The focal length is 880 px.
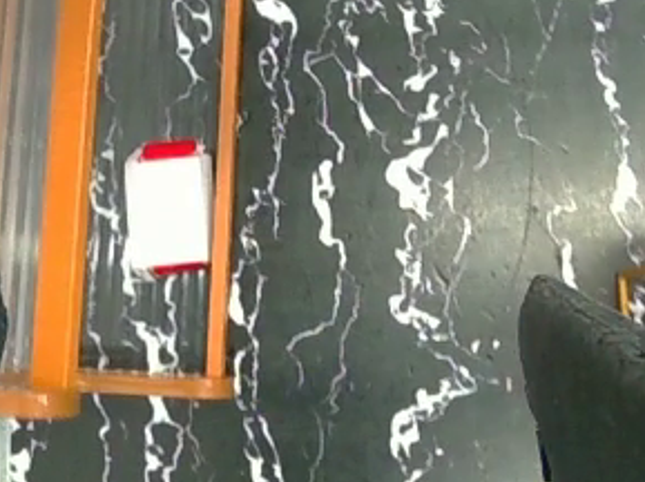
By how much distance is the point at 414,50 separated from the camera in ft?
1.777

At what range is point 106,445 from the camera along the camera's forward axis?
1.793 feet

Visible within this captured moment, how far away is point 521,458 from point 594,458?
421 mm

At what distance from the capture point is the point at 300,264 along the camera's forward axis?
541mm

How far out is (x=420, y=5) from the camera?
1.780 ft

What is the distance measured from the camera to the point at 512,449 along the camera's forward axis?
52.1cm

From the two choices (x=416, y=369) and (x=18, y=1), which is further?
(x=416, y=369)

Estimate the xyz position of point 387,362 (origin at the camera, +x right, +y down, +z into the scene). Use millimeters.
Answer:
(38, 72, 532)

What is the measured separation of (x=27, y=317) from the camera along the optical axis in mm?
405

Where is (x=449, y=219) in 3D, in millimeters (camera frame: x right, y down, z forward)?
(76, -13, 533)

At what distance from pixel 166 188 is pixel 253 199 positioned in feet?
0.180

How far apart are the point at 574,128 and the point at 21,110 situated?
12.51 inches

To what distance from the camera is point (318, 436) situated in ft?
1.750

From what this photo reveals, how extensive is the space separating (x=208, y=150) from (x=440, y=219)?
0.150 meters

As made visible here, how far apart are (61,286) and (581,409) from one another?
0.307 meters

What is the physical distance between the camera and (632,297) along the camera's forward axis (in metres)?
0.519

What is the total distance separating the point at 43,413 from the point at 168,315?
6.92 inches

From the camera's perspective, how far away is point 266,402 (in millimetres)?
538

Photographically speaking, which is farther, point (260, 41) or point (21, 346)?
point (260, 41)

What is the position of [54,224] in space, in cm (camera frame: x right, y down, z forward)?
(-12.2, -0.8, 39.3)

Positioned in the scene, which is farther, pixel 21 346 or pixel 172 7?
pixel 172 7

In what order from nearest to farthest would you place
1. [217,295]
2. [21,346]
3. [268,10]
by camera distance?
[21,346] → [217,295] → [268,10]

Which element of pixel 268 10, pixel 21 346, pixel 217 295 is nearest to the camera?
pixel 21 346
